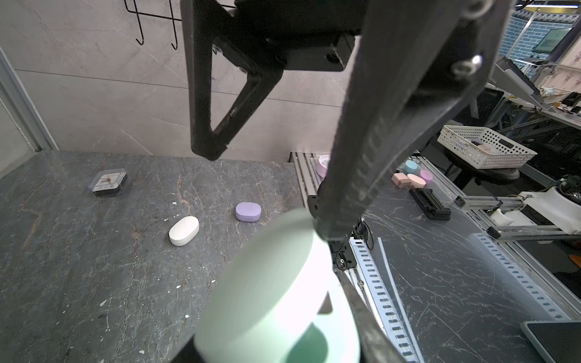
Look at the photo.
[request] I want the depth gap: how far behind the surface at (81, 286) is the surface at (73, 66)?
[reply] 0.177 m
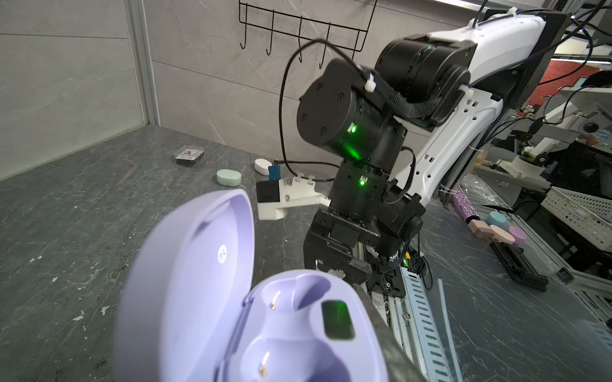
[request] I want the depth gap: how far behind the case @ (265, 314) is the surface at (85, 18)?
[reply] 0.439 m
